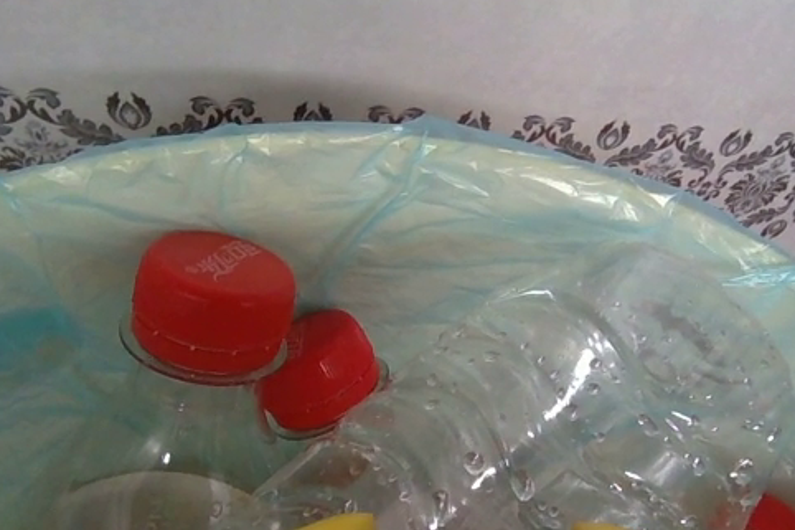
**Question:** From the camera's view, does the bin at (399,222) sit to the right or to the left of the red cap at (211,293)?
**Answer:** right

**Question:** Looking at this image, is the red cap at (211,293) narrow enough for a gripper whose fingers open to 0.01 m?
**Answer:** nope

